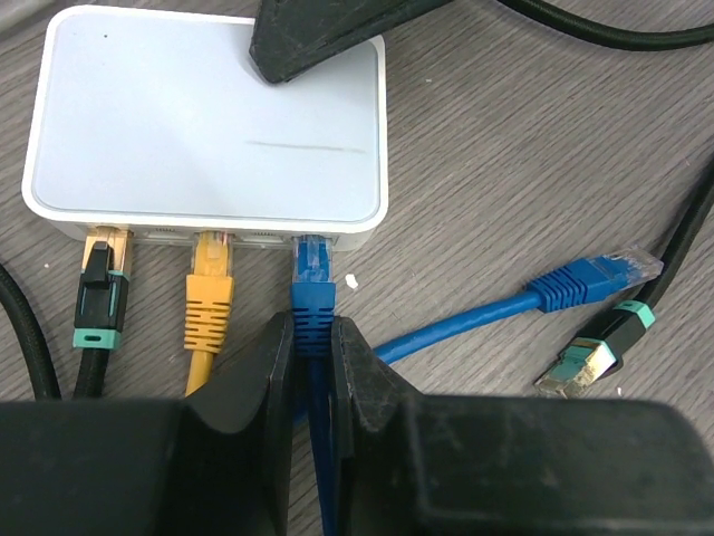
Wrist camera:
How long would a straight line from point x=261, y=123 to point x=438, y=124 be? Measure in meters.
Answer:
Straight line: 0.070 m.
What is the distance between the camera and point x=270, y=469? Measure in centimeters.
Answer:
The depth is 7.9 cm.
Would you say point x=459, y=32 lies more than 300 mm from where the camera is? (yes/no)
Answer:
No.
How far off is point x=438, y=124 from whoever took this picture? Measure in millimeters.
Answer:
178 mm from the camera.
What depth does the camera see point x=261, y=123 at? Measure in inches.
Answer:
About 5.5 in from the camera.
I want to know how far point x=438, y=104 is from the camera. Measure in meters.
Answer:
I'd estimate 0.180 m.
